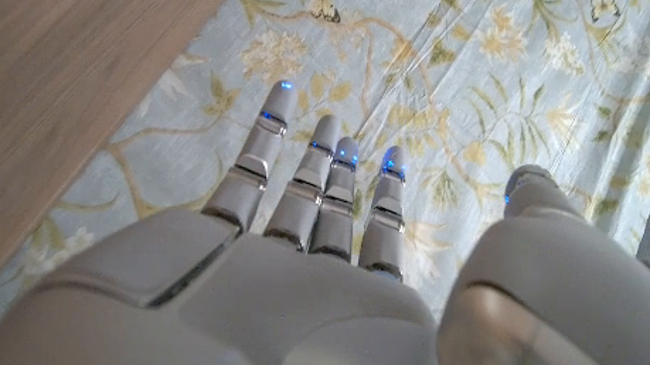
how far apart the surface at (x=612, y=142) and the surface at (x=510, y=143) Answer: ~0.236m.
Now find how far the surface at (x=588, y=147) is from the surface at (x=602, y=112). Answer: ~0.080m.
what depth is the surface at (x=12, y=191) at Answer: ~0.314m.
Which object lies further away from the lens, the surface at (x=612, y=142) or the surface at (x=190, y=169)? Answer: The surface at (x=612, y=142).
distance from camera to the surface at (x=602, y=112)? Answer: ~0.555m.
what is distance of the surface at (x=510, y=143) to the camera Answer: ~0.511m.
